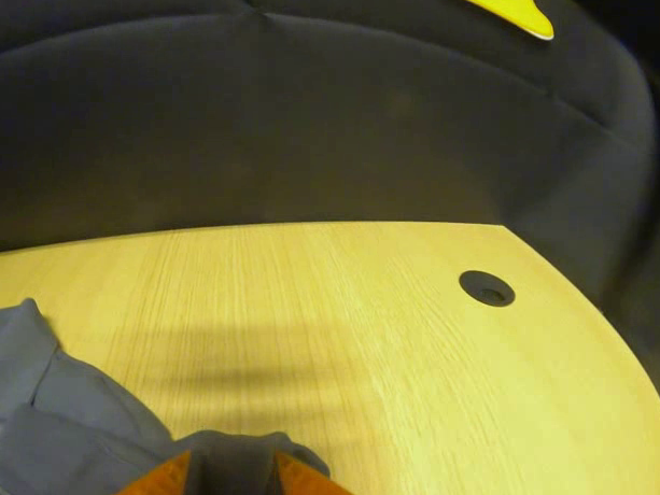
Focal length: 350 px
closest to cam between pixel x=169, y=165 and pixel x=310, y=204?
A: pixel x=169, y=165
B: pixel x=310, y=204
Answer: A: pixel x=169, y=165
Assess if pixel x=339, y=300 is at a larger distance from the camera than pixel x=439, y=461.
A: No
B: Yes
Answer: B: Yes
From where this photo was taken, how far away is pixel x=320, y=252?
A: 0.306 m
B: 0.174 m
C: 0.100 m
Answer: A: 0.306 m
Tell me the distance from the viewpoint to pixel x=513, y=268.
A: 0.789 m
B: 0.328 m
C: 0.509 m
D: 1.225 m
Answer: B: 0.328 m
What distance is pixel x=47, y=116 from the camera at?
A: 0.190 m
B: 0.367 m
Answer: A: 0.190 m
How far does pixel x=513, y=268 sit from pixel x=47, y=116?
A: 0.292 m
B: 0.689 m
C: 1.058 m
D: 0.449 m
Answer: D: 0.449 m
How far apart, point to point, are pixel x=169, y=165 and pixel x=320, y=252?
A: 0.156 m
B: 0.275 m
C: 0.484 m
D: 0.853 m
Answer: A: 0.156 m
